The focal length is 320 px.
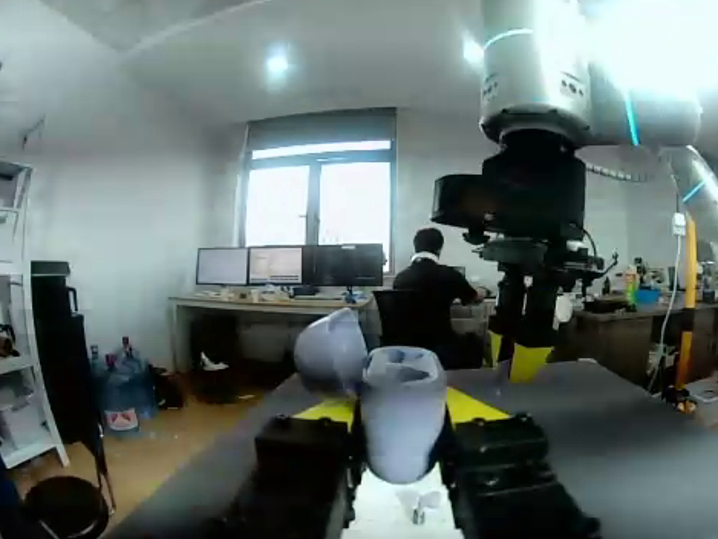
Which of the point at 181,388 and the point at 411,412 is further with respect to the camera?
the point at 181,388

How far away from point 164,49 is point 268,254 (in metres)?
2.045

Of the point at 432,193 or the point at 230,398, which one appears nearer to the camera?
the point at 230,398

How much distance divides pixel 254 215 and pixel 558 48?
338.6 cm

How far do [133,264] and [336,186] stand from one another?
2.039 m

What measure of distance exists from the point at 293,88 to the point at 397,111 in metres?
1.060

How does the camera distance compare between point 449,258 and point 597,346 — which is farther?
point 449,258

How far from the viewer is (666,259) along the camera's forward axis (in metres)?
2.051

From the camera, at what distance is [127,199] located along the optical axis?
6.730 ft

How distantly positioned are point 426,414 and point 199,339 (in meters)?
3.197

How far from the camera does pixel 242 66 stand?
218.0 cm

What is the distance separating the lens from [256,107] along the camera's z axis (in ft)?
9.263

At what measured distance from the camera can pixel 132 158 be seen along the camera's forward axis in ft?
6.709

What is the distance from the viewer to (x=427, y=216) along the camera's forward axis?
2.864m

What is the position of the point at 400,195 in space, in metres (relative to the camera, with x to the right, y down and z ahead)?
(0.376, -0.691, 2.924)

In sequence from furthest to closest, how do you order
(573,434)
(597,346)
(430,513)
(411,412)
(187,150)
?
(187,150) > (597,346) > (573,434) > (430,513) > (411,412)

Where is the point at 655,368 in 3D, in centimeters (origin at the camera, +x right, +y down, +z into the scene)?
(140.2, 49.2, 99.7)

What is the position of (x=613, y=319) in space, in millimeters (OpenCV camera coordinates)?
(1190, 243, 1164)

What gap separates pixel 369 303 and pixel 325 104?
1953 millimetres

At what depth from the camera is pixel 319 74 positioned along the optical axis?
7.806ft

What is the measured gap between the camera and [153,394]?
1745 mm

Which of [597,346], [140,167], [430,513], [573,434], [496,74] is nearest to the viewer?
[496,74]

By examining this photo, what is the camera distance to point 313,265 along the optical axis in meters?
2.694
